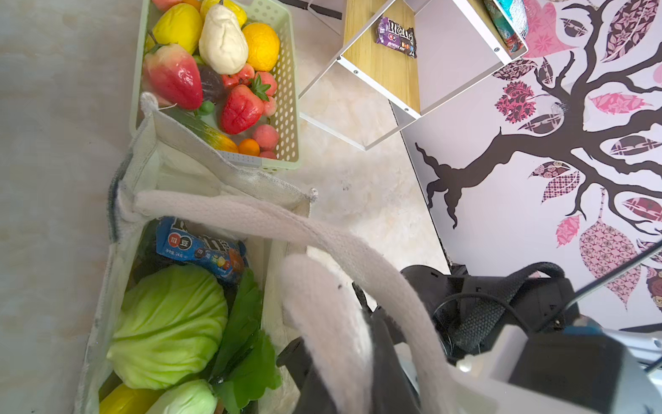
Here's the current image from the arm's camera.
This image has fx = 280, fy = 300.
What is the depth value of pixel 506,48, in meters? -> 0.387 m
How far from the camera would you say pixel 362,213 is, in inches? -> 23.8 in
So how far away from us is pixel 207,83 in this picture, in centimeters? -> 39.4 cm
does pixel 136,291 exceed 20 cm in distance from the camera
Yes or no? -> yes
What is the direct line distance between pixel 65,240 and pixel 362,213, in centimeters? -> 44.6 cm
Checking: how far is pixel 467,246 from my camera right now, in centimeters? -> 76.9 cm
